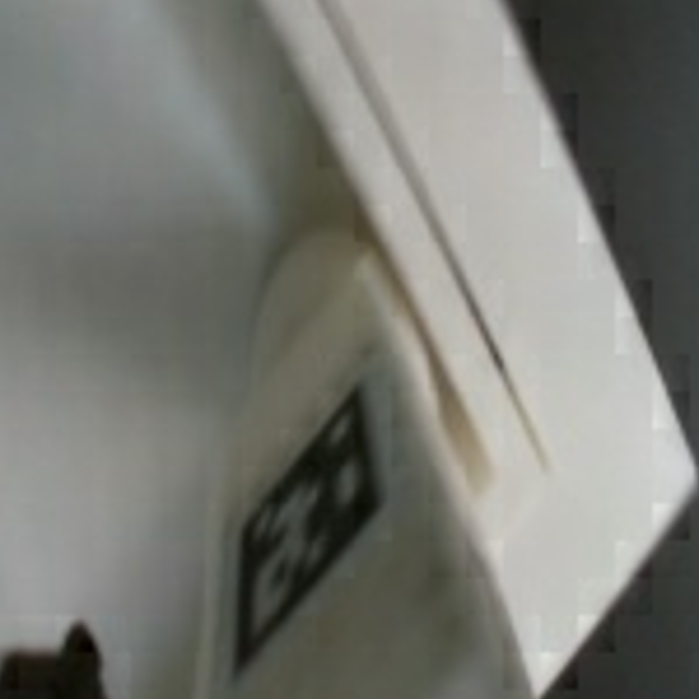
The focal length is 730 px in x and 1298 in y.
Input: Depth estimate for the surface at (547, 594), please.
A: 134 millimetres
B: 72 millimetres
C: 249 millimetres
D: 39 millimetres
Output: A
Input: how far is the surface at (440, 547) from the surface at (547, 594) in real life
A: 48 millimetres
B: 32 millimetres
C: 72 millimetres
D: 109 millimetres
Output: C
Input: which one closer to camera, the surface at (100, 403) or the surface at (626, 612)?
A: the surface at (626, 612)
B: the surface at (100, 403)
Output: B
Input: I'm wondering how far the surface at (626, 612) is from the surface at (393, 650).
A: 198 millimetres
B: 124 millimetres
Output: B
